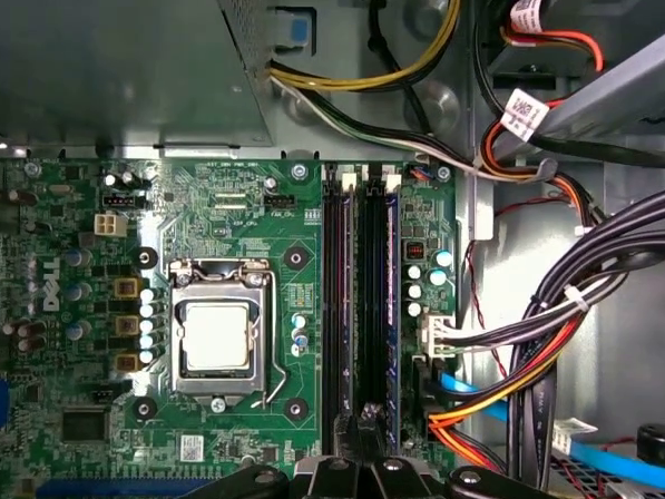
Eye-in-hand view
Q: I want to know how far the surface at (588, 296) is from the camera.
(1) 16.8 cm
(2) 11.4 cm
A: 1
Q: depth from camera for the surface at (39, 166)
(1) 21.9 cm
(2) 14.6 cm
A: 1
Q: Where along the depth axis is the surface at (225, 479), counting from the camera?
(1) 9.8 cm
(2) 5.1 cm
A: 1
